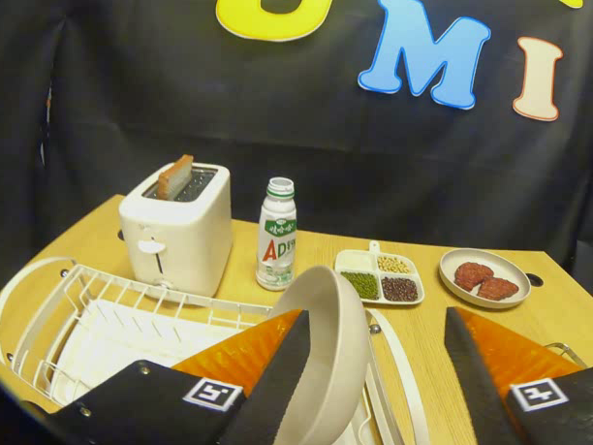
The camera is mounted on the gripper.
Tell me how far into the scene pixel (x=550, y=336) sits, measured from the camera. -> 0.392 meters.
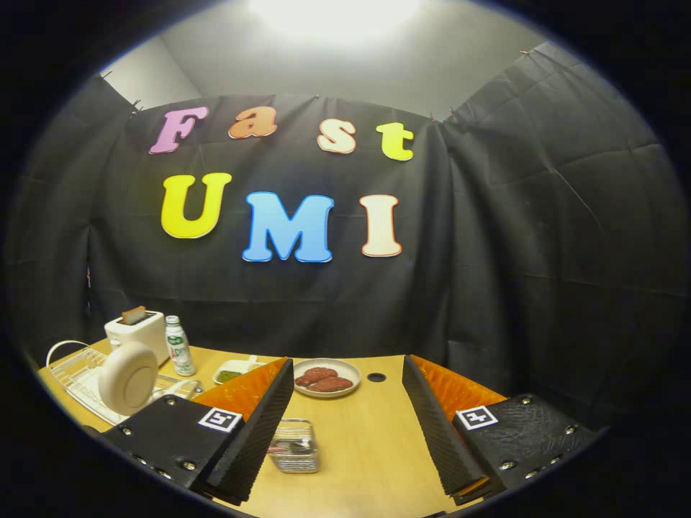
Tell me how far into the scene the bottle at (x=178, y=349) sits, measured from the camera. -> 0.439 meters.
